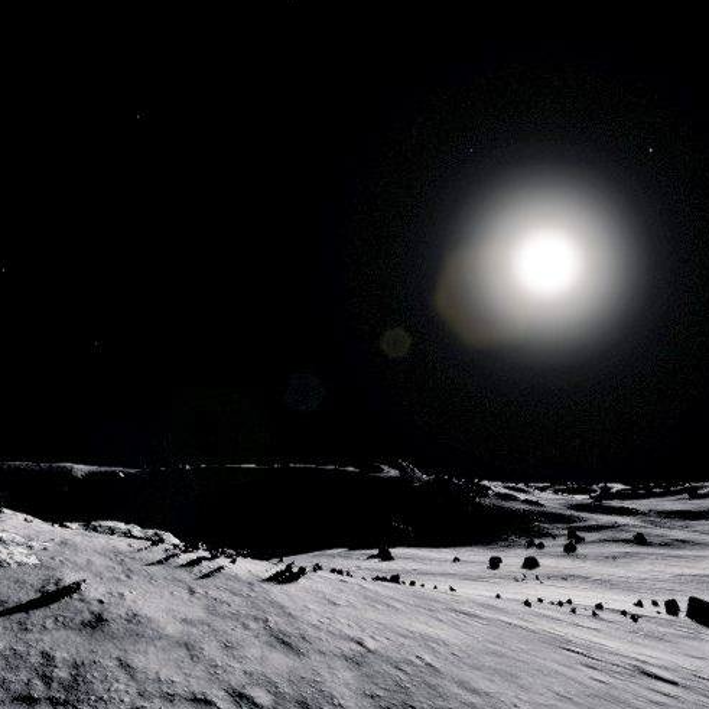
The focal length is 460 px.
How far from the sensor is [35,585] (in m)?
11.8

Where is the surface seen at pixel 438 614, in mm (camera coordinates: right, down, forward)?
(3005, 9417, 16261)

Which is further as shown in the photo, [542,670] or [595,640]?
[595,640]

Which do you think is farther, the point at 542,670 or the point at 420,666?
the point at 542,670

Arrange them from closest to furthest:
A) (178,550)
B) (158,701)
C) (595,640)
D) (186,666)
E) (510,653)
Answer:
(158,701), (186,666), (510,653), (595,640), (178,550)

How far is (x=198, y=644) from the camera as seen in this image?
33.7ft

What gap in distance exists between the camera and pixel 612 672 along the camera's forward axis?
13.0 meters

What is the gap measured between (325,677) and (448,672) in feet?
10.8

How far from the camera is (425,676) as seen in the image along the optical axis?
10.7 m

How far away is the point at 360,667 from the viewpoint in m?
10.6

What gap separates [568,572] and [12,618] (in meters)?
51.5

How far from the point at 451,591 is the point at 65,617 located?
20083mm

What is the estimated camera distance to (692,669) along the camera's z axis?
14.5m

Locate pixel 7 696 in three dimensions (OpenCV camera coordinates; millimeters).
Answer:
(-5712, 5699, 7496)

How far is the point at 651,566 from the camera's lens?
52.9 meters

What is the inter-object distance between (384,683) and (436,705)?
1194mm

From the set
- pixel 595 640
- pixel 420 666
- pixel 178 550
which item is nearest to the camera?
pixel 420 666

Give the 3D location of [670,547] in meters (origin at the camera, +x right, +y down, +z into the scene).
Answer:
(49.78, 30.96, 71.60)

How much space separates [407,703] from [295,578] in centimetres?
890

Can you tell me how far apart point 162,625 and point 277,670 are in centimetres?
311

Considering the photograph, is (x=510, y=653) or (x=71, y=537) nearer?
(x=510, y=653)

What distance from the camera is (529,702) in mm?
10285

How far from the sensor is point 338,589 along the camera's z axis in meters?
17.0
